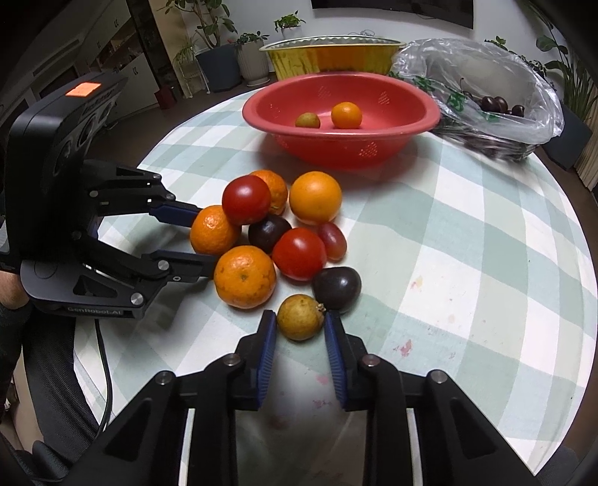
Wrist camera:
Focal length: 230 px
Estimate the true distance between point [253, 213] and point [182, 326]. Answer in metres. 0.094
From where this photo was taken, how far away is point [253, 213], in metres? 0.128
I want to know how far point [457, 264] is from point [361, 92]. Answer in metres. 0.241
